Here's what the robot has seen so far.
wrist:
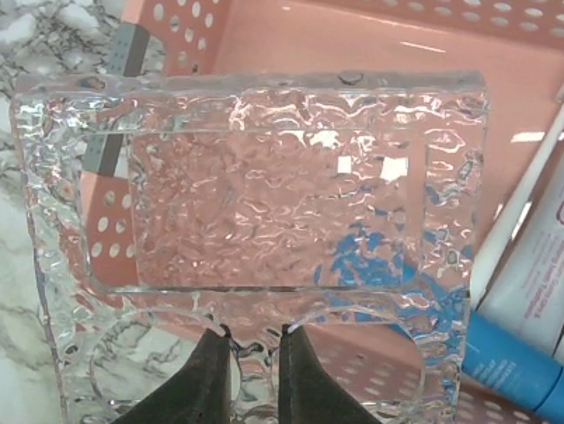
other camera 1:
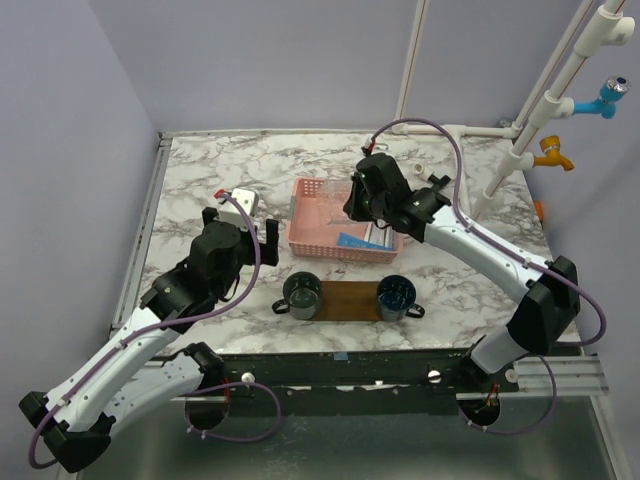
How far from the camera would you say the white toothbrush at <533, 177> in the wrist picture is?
The depth of the white toothbrush at <533, 177> in the wrist picture is 29.4cm.
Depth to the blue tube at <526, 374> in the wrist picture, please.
The blue tube at <526, 374> in the wrist picture has a depth from the camera of 26.1cm.
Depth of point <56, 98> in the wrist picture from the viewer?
The distance from the camera to point <56, 98> in the wrist picture is 11.8cm.
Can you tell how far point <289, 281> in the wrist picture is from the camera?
The image puts point <289, 281> in the wrist picture at a depth of 13.0cm.
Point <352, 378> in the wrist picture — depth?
The camera sees point <352, 378> in the wrist picture at a depth of 26.8cm.
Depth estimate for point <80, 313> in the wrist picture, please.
Looking through the camera, point <80, 313> in the wrist picture is about 12.8cm away.
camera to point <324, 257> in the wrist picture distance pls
The range from the camera to point <324, 257> in the wrist picture is 12.7cm.
